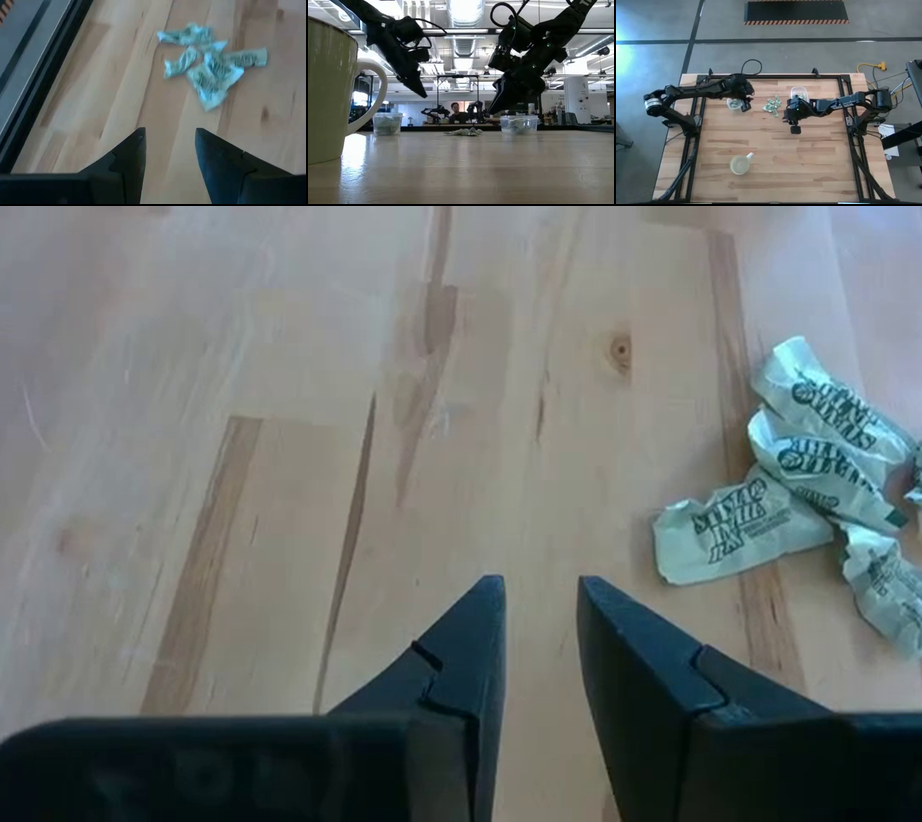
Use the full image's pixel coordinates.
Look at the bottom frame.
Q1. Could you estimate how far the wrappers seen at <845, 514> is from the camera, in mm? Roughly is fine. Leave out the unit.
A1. 172

